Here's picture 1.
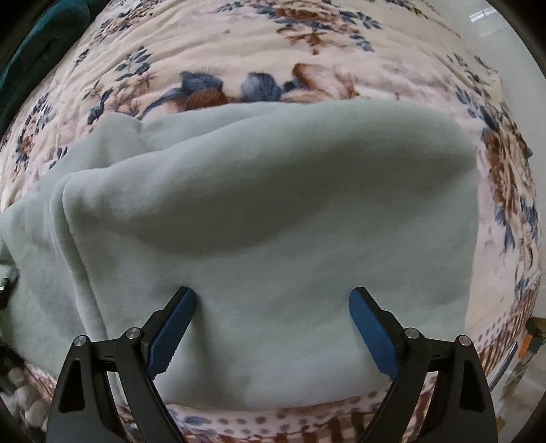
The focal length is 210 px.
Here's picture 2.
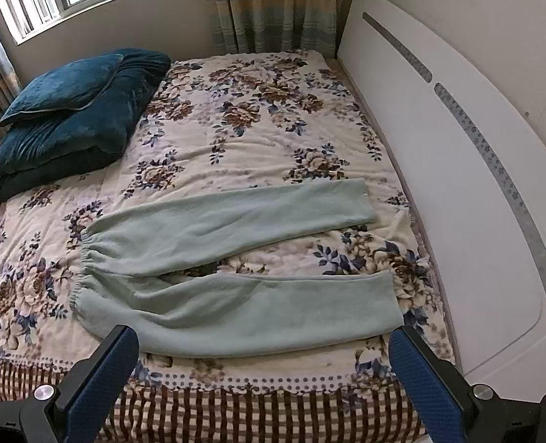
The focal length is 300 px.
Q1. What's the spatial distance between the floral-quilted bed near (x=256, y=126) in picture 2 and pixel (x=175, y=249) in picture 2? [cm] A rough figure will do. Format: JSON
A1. {"estimate_cm": 59}

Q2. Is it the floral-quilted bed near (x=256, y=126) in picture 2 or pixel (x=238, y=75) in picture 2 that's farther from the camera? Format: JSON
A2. {"estimate": "pixel (x=238, y=75) in picture 2"}

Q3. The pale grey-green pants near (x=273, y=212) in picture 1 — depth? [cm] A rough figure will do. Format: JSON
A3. {"estimate_cm": 11}

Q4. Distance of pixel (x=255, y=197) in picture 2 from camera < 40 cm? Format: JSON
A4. {"estimate": false}

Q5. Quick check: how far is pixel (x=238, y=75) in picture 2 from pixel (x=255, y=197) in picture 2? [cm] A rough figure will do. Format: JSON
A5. {"estimate_cm": 78}

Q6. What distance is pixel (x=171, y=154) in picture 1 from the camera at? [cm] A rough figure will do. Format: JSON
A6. {"estimate_cm": 10}

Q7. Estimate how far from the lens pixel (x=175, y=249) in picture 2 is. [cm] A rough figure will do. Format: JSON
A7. {"estimate_cm": 82}

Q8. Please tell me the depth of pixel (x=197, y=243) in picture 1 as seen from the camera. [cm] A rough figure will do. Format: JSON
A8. {"estimate_cm": 12}

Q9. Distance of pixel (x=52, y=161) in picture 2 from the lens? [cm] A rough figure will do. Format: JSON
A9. {"estimate_cm": 101}

